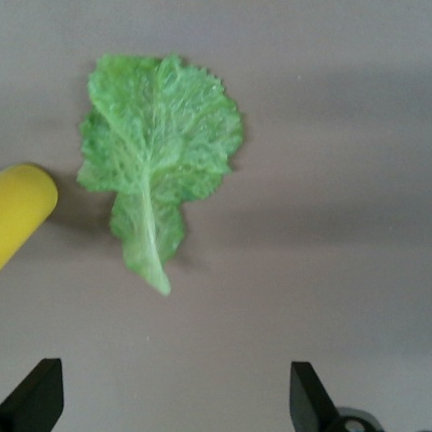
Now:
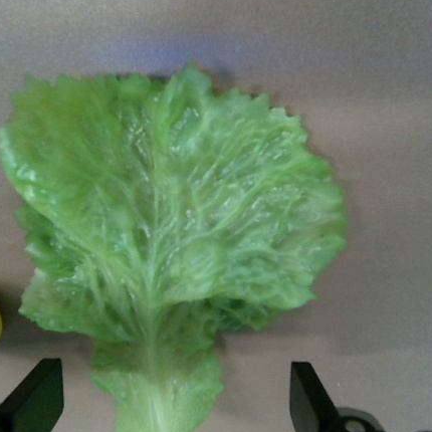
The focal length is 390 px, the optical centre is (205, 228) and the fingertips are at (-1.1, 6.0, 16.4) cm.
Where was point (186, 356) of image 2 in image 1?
[164, 211]
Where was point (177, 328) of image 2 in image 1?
[161, 191]
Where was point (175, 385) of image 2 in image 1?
[158, 226]
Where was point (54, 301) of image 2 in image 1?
[95, 176]
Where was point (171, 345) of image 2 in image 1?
[157, 201]
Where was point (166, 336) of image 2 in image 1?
[154, 194]
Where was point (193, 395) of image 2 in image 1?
[168, 234]
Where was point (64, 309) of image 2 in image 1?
[101, 180]
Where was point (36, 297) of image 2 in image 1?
[85, 173]
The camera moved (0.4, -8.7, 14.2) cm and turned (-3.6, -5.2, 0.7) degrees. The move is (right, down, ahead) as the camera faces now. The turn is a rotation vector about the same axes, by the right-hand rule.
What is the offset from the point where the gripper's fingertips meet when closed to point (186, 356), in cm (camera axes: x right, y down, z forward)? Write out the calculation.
Same point in image 1: (164, 211)
Lens distortion: small
Corrected for the turn = (164, 211) rotated by (3.6, 5.2, -0.7) degrees = (199, 187)
Shift in y = 187 - 356 = -169 px
Pixels from centre = 187 - 228 = -41 px
Depth = (focal length * move down - pixels from centre * move ahead) / shift = (390 * (-8.7) - (-41) * 14.2) / (-169) = (-3393 - (-582.2)) / (-169) = -2810.8 / (-169) = 16.6 cm
Right of the camera = (x - centre x) * depth / focal length = (186 - 205) * 16.6 / 390 = -0.8 cm
Down from the camera = (y - centre y) * depth / focal length = (356 - 228) * 16.6 / 390 = 5.4 cm
From the fingertips = (right, down, depth) - fingertips = (-0.8, 5.4, 16.6) - (-1.1, 6.0, 16.4) = (0.3, -0.6, 0.2) cm
Between the fingers? yes
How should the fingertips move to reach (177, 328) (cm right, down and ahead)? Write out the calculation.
Same point in image 1: (161, 191)
Lens distortion: small
Corrected for the turn = (161, 191) rotated by (3.6, 5.2, -0.7) degrees = (196, 167)
Shift in y = 167 - 328 = -161 px
Pixels from centre = 167 - 228 = -61 px
Depth = (focal length * move down - pixels from centre * move ahead) / shift = (390 * (-8.7) - (-61) * 14.2) / (-161) = (-3393 - (-866.2)) / (-161) = -2526.8 / (-161) = 15.7 cm
Right of the camera = (x - centre x) * depth / focal length = (177 - 205) * 15.7 / 390 = -1.1 cm
Down from the camera = (y - centre y) * depth / focal length = (328 - 228) * 15.7 / 390 = 4.0 cm
From the fingertips = (right, down, depth) - fingertips = (-1.1, 4.0, 15.7) - (-1.1, 6.0, 16.4) = (0.0, -2.0, -0.7) cm
Between the fingers? no
